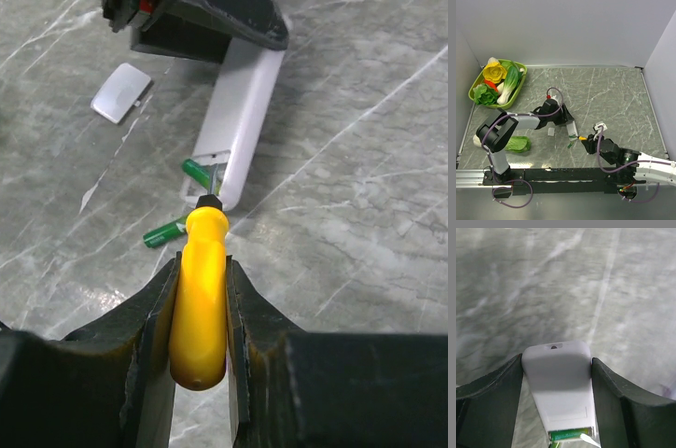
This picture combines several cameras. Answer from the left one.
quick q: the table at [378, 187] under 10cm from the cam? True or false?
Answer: False
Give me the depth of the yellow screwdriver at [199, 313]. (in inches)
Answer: About 4.3in from the camera.
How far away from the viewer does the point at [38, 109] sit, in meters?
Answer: 0.325m or so.
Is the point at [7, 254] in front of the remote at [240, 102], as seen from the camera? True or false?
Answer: False
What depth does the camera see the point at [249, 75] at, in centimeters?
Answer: It's about 22.7cm away.
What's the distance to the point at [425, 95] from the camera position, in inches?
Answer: I'd say 9.6in.
